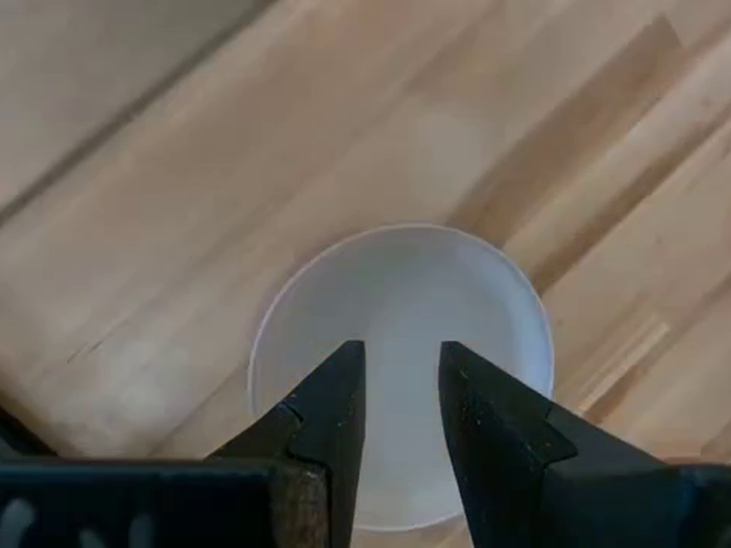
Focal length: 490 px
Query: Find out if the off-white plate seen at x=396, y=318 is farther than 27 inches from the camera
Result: No.
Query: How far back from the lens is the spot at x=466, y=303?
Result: Around 12.2 inches.
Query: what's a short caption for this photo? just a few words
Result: gripper above a round plate on wood
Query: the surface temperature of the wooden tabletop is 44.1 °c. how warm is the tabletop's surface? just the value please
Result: 44.1 °c
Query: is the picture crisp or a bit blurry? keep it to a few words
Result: a bit soft and blurry
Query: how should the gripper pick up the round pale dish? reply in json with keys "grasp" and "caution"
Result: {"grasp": "pinch the rim with one finger on each side of the edge", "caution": "grip gently and keep it level, since it could be breakable"}
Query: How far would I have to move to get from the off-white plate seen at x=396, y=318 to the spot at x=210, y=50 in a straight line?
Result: 7.2 inches
